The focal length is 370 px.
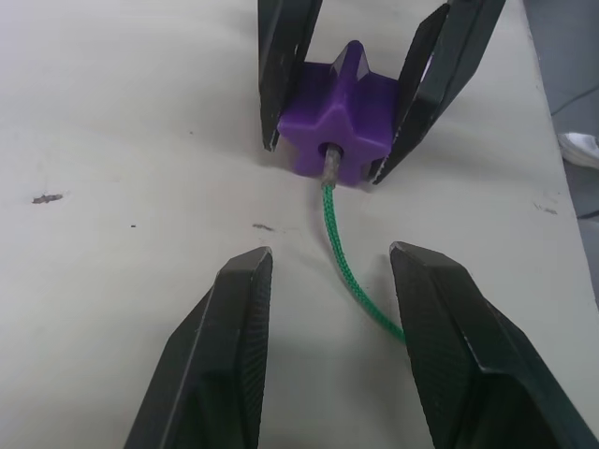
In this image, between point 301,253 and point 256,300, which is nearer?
point 256,300

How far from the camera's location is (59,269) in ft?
0.306

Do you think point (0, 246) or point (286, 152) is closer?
point (0, 246)

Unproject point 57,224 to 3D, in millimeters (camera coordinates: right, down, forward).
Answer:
(-66, 0, 100)

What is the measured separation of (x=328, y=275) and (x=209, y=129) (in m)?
0.062

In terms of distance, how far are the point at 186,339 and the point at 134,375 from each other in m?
0.030

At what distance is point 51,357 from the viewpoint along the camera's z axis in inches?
3.27

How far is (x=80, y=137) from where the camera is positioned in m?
0.115

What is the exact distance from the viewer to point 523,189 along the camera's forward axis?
0.417 ft

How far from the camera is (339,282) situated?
10.1 centimetres

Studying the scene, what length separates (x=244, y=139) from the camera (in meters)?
0.121

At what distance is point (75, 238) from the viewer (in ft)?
0.321

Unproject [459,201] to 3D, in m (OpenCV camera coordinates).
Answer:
(0.052, -0.007, 0.120)

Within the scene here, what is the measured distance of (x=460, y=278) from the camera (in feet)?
0.235

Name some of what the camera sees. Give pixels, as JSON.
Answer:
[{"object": "lace", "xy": [337, 248]}]

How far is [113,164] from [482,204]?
117mm

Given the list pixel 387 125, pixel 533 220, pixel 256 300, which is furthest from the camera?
pixel 533 220
